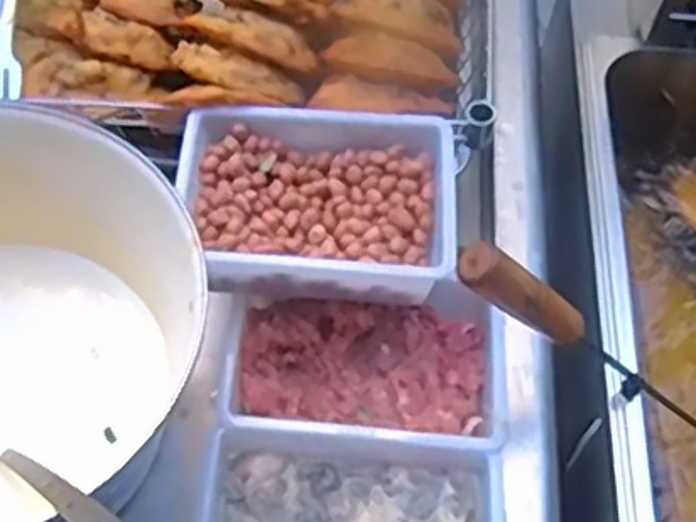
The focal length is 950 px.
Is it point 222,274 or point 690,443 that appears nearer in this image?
point 222,274

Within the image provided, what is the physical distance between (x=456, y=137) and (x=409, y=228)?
7.3cm

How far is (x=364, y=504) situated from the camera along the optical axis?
56.9 centimetres

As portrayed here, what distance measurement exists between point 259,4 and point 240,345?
0.861ft

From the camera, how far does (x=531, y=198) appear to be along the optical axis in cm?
68.5

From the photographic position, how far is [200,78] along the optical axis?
0.654 meters

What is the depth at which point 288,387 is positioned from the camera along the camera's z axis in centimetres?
60.9

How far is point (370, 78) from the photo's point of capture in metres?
0.645

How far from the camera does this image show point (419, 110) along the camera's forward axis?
65.4 cm

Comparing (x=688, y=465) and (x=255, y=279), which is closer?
(x=255, y=279)

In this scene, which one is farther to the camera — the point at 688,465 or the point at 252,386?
the point at 688,465

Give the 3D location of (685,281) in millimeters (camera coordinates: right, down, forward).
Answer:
(262, 16, 744)

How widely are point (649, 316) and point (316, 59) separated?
0.321 m

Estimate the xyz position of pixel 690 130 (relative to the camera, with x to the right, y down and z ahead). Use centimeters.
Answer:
(30.0, -11.4, 83.8)

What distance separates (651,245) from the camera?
2.501 feet

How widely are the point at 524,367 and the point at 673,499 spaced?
16.0 centimetres

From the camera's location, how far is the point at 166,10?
0.718 metres

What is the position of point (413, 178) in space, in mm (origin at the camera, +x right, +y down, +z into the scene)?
(43, -55, 632)

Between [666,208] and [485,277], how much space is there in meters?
0.363

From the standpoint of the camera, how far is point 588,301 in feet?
2.126

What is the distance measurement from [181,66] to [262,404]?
241 mm
